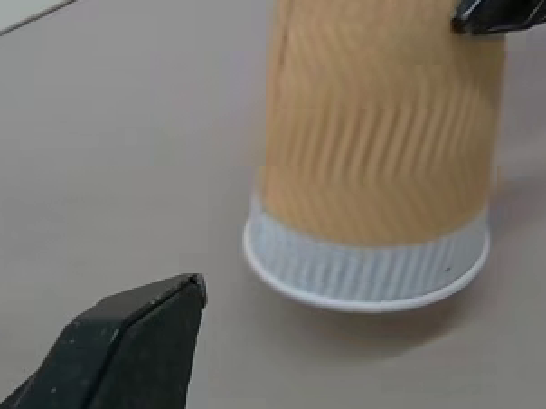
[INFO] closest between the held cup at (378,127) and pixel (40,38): The held cup at (378,127).
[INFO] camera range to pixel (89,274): 0.23 metres.
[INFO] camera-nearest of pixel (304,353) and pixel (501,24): Pixel (501,24).
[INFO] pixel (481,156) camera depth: 0.18 metres.
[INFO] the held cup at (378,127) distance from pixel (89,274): 0.11 metres.
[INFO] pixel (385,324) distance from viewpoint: 0.21 metres.
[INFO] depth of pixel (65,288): 0.23 metres.
